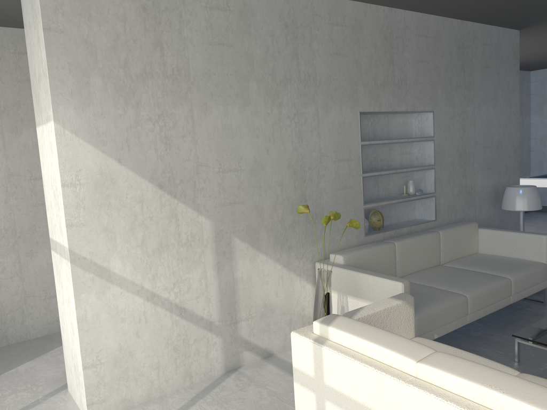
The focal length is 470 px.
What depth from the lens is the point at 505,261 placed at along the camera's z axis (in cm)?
391

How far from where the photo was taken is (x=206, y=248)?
2.97 meters

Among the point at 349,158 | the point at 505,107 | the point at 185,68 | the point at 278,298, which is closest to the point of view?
the point at 185,68

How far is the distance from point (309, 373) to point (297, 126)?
1.79 metres

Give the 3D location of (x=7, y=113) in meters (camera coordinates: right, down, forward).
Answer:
(-2.09, -0.72, 3.72)

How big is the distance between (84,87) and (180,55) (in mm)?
600

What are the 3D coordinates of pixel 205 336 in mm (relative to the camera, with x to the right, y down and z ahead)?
(-428, 835, 3003)

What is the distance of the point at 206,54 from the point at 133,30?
1.49 ft

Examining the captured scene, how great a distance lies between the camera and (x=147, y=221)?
108 inches

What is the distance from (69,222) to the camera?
8.17 ft

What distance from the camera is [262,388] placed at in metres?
2.86

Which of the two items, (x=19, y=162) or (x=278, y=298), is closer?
(x=278, y=298)

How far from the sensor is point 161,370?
112 inches

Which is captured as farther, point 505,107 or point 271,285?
point 505,107

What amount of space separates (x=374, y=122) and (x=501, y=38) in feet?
6.13

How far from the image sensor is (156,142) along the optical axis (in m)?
2.74

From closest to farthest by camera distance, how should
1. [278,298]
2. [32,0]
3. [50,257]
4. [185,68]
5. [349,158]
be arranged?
[32,0]
[185,68]
[278,298]
[349,158]
[50,257]

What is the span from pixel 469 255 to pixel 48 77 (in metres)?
3.58

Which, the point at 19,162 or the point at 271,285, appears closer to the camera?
the point at 271,285

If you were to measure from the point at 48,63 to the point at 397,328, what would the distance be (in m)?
2.25

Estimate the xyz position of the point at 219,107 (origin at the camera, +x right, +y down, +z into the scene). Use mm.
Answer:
(-336, -610, 2966)

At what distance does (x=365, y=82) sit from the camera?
12.1 ft

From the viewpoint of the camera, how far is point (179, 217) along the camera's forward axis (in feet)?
9.36
